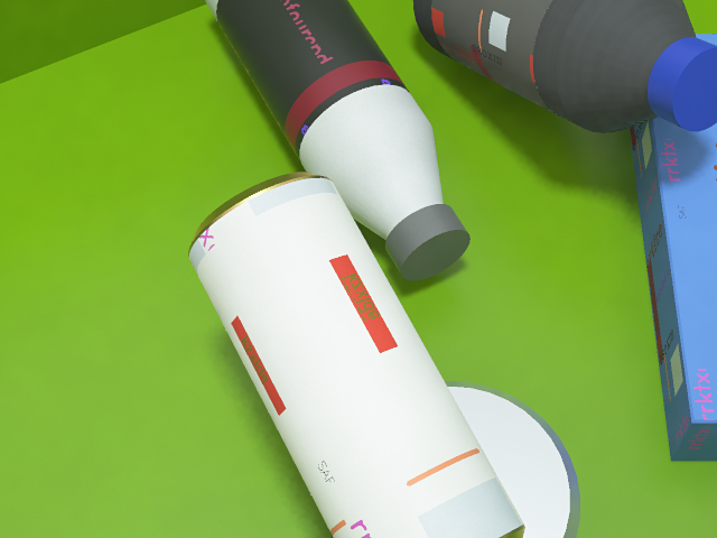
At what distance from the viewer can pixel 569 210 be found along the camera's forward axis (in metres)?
0.511

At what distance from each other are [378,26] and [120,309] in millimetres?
177

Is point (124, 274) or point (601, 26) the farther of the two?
point (124, 274)

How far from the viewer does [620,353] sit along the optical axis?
1.568 ft

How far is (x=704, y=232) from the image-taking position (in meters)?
0.461

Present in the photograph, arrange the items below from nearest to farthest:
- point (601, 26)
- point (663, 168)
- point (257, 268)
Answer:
point (257, 268) < point (601, 26) < point (663, 168)

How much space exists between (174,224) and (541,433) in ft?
0.589

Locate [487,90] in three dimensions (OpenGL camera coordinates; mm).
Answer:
(57, 78, -543)

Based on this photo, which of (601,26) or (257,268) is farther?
(601,26)

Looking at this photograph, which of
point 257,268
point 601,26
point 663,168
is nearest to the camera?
point 257,268

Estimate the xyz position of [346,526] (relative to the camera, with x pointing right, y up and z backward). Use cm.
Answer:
(-0.3, -7.5, -36.4)

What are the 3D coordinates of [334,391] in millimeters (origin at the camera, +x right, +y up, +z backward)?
(-7, -36, -365)

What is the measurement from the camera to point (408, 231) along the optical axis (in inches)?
18.18

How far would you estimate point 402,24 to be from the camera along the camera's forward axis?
563 mm

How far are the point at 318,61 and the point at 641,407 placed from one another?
0.182m

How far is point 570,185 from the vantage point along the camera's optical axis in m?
0.517

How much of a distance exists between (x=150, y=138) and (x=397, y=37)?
0.120 meters

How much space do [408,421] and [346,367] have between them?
2.4 centimetres

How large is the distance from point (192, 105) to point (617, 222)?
18.9 cm

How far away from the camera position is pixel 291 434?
1.230 ft

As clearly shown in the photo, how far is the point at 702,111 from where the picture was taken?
428mm

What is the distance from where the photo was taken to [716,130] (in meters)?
0.484
